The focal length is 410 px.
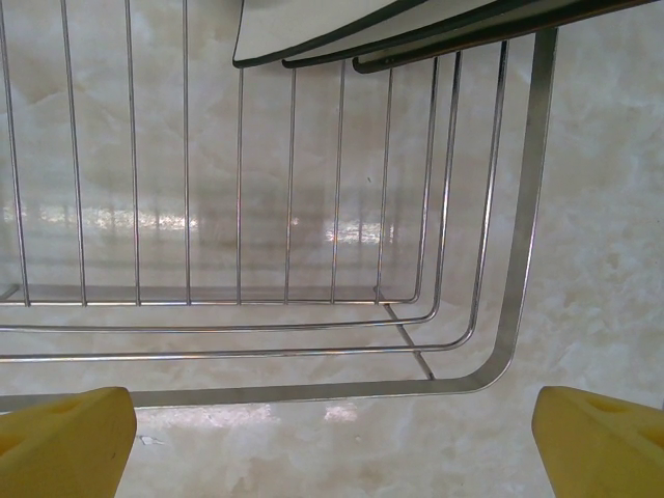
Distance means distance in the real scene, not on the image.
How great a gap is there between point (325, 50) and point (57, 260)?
208mm

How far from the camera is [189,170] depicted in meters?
0.260

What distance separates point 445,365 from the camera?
0.319 metres

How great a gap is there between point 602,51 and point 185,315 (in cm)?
35.3

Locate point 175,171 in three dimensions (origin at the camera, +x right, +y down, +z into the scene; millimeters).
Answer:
(-99, -52, 259)

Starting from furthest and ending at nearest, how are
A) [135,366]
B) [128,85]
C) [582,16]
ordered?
[135,366] > [128,85] > [582,16]

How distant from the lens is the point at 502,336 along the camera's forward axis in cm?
20.0

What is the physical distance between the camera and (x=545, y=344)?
0.332 meters

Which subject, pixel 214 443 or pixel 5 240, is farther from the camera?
pixel 214 443

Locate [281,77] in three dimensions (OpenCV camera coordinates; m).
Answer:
(-0.032, -0.112, 0.260)

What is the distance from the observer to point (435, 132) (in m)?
0.284

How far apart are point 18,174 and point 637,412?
12.10 inches

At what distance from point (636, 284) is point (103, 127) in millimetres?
418

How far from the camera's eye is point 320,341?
296mm

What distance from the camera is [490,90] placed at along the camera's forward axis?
11.25 inches

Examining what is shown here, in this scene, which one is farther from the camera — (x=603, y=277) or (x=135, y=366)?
(x=603, y=277)

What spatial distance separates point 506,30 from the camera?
15.8cm

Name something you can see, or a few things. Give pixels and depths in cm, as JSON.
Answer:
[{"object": "rack", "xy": [514, 259], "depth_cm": 19.5}, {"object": "racked plates", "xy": [311, 25], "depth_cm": 17.6}]
